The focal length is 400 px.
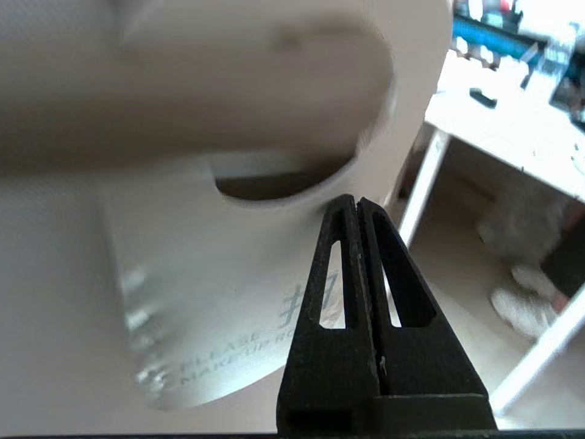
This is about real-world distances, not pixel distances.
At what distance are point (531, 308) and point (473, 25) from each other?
3.148 feet

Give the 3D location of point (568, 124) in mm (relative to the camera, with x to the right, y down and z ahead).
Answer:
(662, -230, 917)

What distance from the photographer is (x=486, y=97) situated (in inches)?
37.79

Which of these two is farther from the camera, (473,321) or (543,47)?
(473,321)

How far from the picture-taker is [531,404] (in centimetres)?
114.0

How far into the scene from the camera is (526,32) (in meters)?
1.046

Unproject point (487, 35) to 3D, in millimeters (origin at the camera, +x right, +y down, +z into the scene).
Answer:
(545, -515, 1088)

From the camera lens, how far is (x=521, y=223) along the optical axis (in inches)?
57.27

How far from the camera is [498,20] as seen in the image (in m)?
1.179

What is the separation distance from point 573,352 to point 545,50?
1011 millimetres

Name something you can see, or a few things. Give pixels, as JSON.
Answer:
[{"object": "sign", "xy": [222, 261]}, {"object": "blurred door handle", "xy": [173, 92]}]

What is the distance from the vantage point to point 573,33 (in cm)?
80.5

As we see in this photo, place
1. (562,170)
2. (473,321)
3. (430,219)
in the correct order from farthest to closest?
(430,219) → (473,321) → (562,170)

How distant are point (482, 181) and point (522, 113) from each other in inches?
48.18

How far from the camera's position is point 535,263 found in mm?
1499

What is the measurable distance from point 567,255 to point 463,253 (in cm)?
52.2

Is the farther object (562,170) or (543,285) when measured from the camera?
(543,285)

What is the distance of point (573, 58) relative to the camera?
0.964 m
